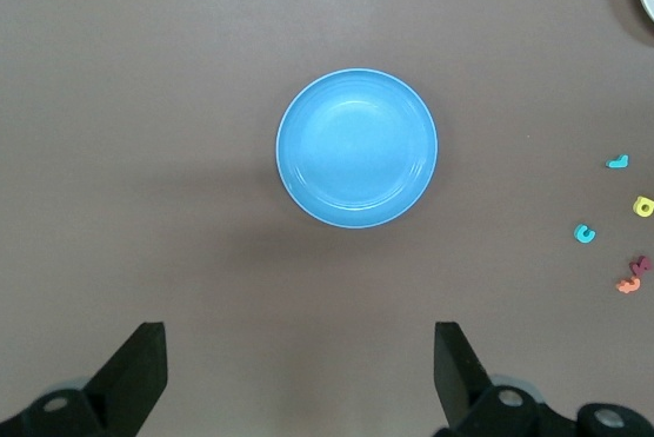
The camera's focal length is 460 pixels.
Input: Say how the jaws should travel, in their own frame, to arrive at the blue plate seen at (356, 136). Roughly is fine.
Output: Right: 43 millimeters, up: 55 millimeters, forward: 414 millimeters
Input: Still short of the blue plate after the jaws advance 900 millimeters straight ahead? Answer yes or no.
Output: No
